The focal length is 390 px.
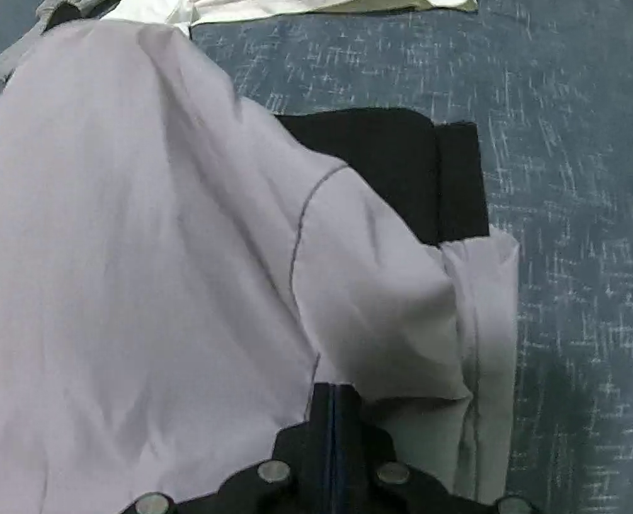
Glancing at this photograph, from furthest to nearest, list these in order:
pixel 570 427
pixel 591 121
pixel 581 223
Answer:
pixel 591 121 > pixel 581 223 > pixel 570 427

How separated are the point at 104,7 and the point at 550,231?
384mm

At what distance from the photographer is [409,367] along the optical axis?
0.337 feet

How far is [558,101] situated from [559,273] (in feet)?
0.357

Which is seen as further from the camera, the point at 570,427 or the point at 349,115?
the point at 349,115

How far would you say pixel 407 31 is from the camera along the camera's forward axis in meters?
0.198

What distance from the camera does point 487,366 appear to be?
0.361 ft

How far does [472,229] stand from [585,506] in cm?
11.1

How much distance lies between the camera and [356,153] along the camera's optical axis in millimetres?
152

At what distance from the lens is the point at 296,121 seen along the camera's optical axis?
164 mm

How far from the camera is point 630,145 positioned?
6.10 inches

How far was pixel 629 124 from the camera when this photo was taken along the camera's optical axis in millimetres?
162

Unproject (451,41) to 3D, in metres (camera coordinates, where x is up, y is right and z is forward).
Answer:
(0.129, 0.077, 0.193)

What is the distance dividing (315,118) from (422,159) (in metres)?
0.051

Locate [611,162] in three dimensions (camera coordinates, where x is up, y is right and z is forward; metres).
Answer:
(0.052, 0.147, 0.149)

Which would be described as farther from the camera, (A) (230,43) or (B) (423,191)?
(A) (230,43)

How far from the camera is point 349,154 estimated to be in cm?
15.2

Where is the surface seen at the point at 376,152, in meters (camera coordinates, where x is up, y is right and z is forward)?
(0.043, 0.024, 0.152)

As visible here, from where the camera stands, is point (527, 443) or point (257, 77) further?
point (257, 77)

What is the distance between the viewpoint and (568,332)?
0.383 ft

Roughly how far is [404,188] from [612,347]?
0.335ft

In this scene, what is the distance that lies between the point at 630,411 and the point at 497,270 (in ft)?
0.255

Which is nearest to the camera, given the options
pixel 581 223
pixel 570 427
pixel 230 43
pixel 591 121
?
pixel 570 427
